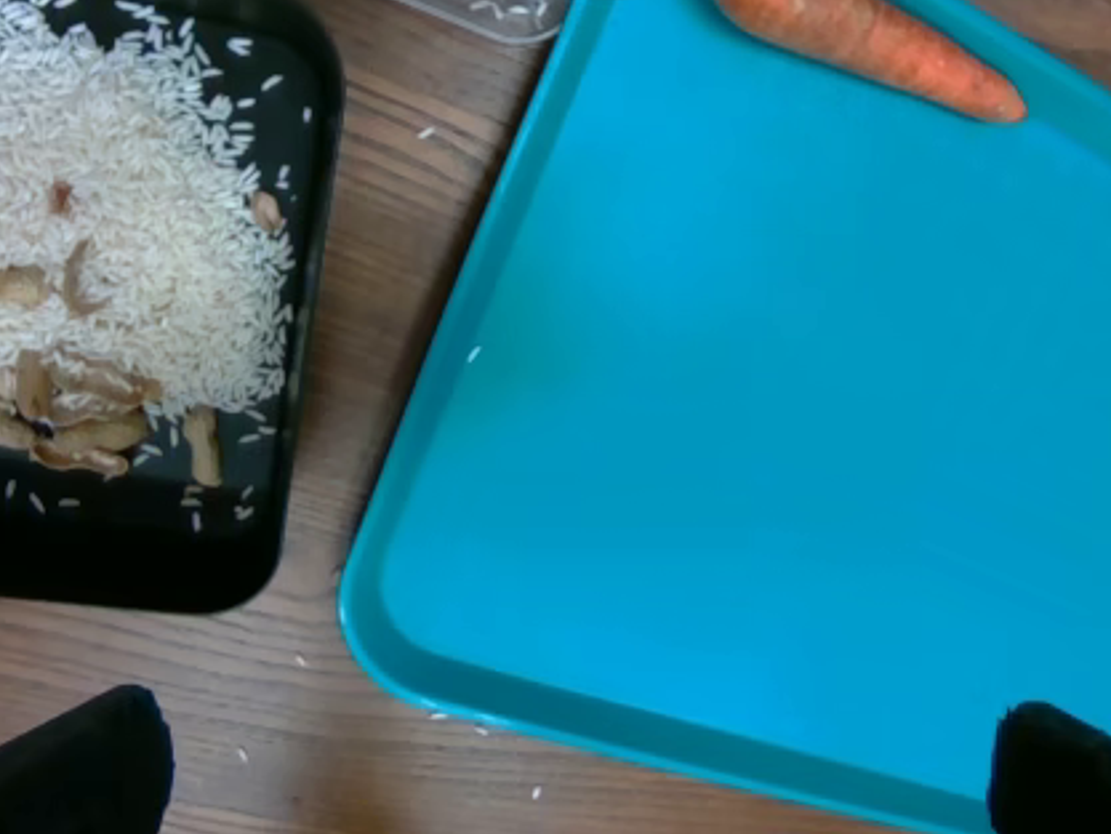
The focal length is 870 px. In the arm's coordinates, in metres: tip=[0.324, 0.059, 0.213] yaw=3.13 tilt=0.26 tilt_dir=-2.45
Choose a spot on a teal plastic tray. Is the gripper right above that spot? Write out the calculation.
Teal plastic tray: at (920, 401)
Going straight down, the gripper lands at: (456, 352)
Offset right in the picture ≈ 0.180 m
Offset up in the picture ≈ -0.026 m
Picture right, in the arm's axes = (cos(yaw), sin(yaw)) = (cos(3.13), sin(3.13)) = (-1.000, 0.012)
Picture up, in the arm's axes = (-sin(yaw), cos(yaw)) = (-0.012, -1.000)
Move = offset right × picture right + offset up × picture up = 0.180 × (-1.000, 0.012) + (-0.026) × (-0.012, -1.000) = (-0.180, 0.028) m
Goal = tip + move = (0.324, 0.059) + (-0.180, 0.028) = (0.144, 0.087) m
Length of the move = √((-0.180)² + 0.028²) = 0.182 m
Lined up (within 0.02 m)? 0.182 ≥ 0.02, so no
